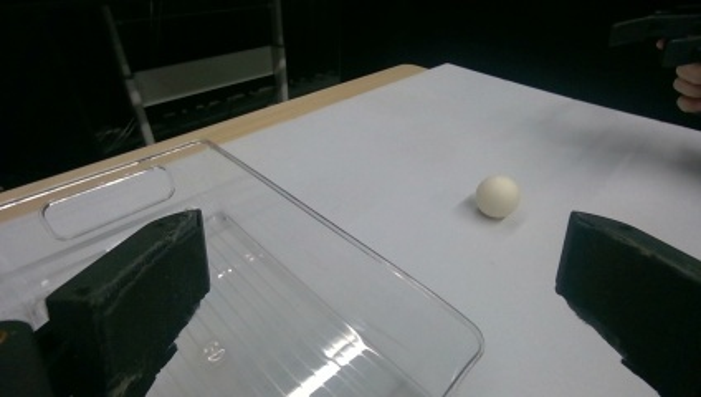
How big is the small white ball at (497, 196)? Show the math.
Physical span ≈ 3.9 cm
Endpoints: (482, 211), (513, 181)
Span in pixels = √((513 − 482)² + (211 − 181)²) = 43 px
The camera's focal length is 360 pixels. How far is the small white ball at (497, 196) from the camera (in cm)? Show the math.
Depth = focal length × physical span / span in pixels = 360 × 3.9 / 43 = 32.7 cm
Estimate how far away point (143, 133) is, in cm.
160.7
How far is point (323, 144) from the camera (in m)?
0.461
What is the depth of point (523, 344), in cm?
24.5
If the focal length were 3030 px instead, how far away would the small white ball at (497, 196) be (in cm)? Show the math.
Depth = focal length × physical span / span in pixels = 3030 × 3.9 / 43 = 274.8 cm
